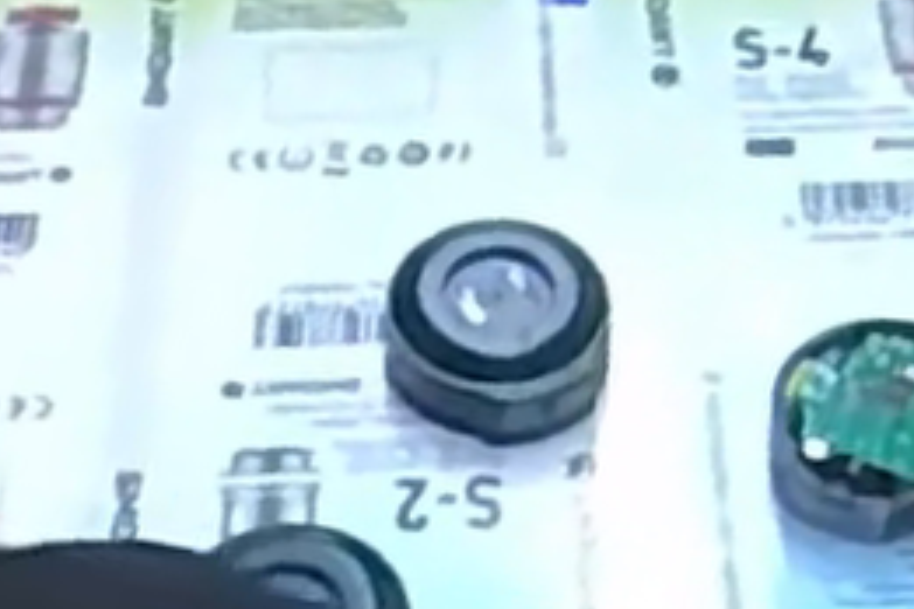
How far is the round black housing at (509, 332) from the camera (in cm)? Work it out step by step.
Endpoints: (382, 332), (610, 332)
Real span ≈ 3.0 cm
Apparent span = 610 - 382 = 228 px
Focal length ≈ 2260 px
Depth = focal length × real span / apparent span = 2260 × 3.0 / 228 = 29.7 cm
